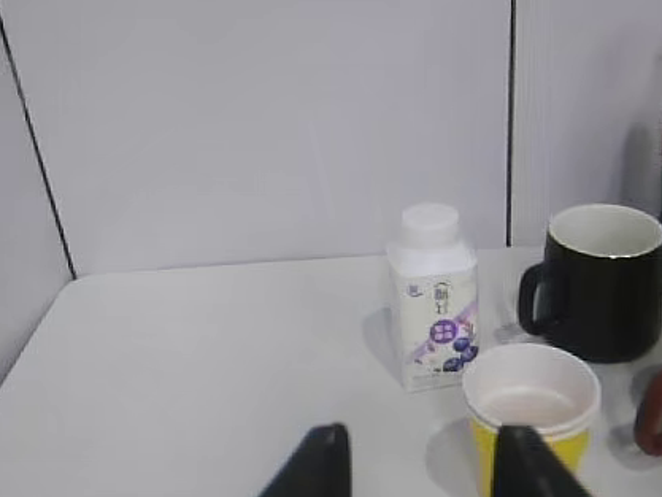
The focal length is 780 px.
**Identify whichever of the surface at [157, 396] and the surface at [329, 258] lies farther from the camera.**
surface at [329, 258]

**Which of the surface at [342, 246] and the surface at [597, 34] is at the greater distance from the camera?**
surface at [342, 246]

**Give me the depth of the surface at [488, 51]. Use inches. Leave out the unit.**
24.6

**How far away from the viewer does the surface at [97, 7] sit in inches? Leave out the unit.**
24.5

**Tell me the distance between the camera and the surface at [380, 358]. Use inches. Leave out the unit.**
22.4

